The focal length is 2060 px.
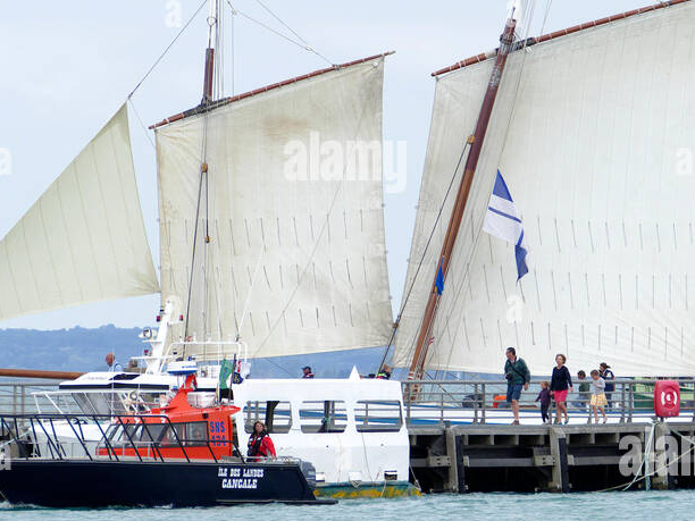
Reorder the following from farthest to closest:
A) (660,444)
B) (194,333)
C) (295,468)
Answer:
(194,333)
(660,444)
(295,468)

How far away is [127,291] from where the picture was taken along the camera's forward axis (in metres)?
56.9

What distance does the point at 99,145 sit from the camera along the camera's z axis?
56593 millimetres

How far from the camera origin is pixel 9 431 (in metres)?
46.9

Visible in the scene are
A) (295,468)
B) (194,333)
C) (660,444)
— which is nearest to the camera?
(295,468)

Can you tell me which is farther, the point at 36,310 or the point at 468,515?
the point at 36,310

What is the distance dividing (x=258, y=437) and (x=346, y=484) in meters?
2.92

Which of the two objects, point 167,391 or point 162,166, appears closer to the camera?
point 167,391

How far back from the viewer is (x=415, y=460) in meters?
49.1

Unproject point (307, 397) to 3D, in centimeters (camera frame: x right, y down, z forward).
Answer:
(-89, 303, 4551)

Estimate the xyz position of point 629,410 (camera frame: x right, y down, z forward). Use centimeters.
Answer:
(730, 388, 5339)

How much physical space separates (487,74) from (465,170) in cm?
310

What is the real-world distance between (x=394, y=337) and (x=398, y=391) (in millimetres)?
15943

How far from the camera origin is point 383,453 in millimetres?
46356

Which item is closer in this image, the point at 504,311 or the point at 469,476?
the point at 469,476

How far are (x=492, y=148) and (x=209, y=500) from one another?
2229 centimetres

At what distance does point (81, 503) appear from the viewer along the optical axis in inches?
1710

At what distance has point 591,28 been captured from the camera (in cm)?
6256

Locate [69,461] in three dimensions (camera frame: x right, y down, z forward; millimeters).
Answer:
(-5757, 4166, 42782)

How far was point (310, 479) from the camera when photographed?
43.9 m

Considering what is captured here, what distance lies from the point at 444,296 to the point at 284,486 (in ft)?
63.6

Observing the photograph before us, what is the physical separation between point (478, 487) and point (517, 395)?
9.26 ft

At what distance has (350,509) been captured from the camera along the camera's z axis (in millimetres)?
45787
